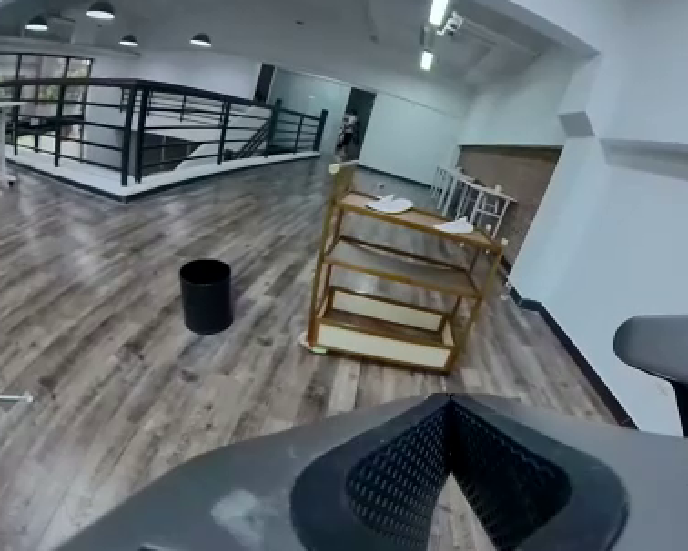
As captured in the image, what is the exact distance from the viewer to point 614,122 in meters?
1.10

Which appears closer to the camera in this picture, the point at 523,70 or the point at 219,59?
the point at 523,70

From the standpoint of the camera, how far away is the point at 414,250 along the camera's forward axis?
263.5cm

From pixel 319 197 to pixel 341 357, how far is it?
9.023ft

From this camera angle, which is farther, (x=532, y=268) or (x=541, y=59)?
(x=541, y=59)

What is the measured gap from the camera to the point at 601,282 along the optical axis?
124.2cm

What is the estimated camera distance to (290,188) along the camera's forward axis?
3762 mm

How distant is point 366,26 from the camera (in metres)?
4.65

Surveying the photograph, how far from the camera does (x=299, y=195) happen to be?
3513 mm

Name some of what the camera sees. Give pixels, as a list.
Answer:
- cart (394, 286)

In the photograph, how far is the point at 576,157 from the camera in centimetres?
146.1

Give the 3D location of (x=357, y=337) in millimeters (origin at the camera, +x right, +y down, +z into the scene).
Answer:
(51, 260, 1175)

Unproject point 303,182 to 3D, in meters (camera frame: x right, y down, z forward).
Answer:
(-0.652, -1.369, 4.176)

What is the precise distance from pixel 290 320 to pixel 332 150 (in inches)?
220.56

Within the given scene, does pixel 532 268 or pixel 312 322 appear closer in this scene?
pixel 312 322

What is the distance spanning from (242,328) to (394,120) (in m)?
5.51

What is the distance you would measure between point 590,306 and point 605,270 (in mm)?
269

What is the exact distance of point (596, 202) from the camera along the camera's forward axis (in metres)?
1.38
